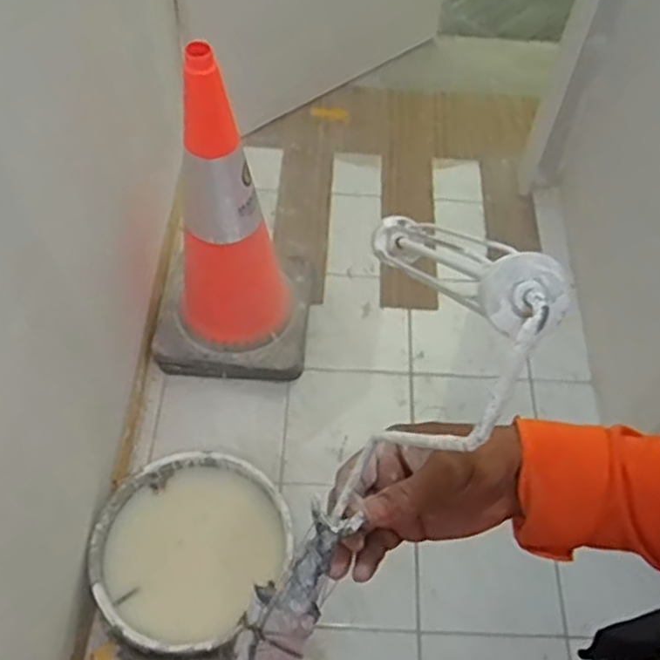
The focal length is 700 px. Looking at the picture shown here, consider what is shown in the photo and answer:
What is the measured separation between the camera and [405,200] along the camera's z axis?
2.118 metres

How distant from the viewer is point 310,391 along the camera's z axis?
1710mm

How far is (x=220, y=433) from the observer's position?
65.64 inches

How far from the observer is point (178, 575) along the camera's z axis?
138.2cm

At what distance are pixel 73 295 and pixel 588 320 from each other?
1288 mm

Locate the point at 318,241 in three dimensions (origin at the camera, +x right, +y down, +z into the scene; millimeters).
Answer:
(-33, -255, 2020)

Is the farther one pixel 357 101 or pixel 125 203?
pixel 357 101

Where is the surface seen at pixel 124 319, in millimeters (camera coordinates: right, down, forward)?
(-469, -24, 1596)

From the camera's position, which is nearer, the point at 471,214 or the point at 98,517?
the point at 98,517

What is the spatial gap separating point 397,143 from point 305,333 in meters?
0.892

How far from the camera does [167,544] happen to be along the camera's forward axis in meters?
1.404

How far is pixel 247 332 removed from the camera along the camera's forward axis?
1.731 metres

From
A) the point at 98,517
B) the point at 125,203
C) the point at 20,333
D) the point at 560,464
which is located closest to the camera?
the point at 560,464

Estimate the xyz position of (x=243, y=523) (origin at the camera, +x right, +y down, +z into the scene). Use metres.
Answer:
(-0.177, 0.398, 1.433)

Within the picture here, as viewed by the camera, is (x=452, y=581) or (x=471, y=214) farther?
(x=471, y=214)

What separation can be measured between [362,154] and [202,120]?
1.056 meters

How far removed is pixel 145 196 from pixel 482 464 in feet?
4.803

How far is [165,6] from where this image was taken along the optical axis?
1773mm

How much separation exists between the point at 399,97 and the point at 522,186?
0.567 m

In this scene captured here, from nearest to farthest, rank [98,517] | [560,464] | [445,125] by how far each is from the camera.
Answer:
[560,464] → [98,517] → [445,125]

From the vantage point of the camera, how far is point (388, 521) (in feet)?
1.329

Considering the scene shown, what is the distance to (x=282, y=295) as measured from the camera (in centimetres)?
173.5

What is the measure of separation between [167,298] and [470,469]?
1524 mm
